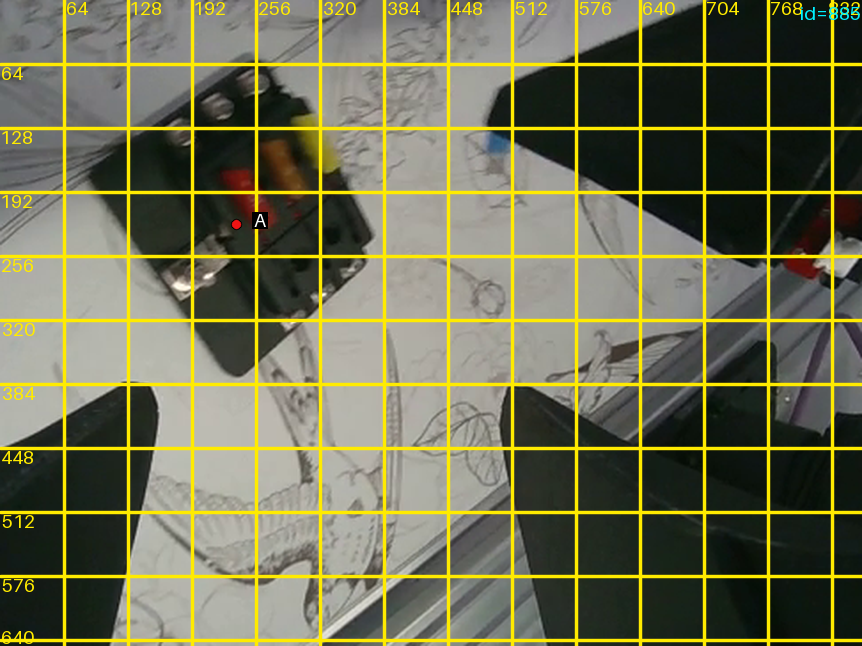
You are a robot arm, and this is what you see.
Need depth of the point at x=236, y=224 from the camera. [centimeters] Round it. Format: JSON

{"value_cm": 21}

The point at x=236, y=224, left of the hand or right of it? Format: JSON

{"value": "left"}

